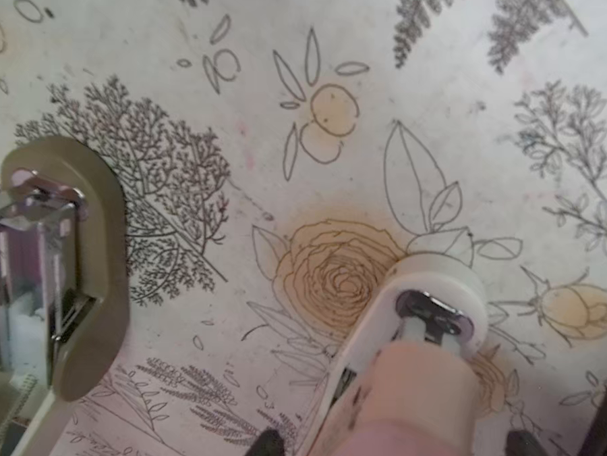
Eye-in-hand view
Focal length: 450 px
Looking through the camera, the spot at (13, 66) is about 11.9 cm away.
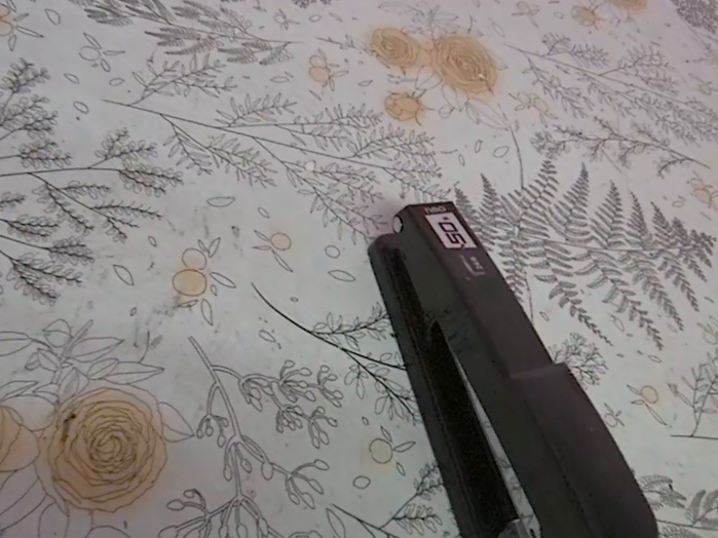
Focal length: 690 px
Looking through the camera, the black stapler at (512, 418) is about 22.7 cm away.
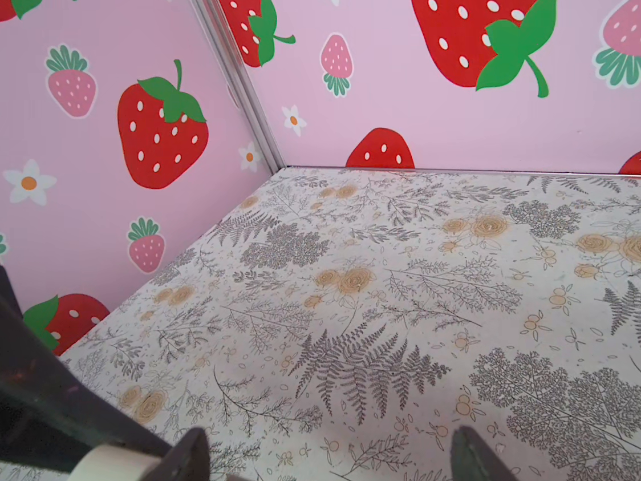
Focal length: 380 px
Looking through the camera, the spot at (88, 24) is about 61.0 cm away.
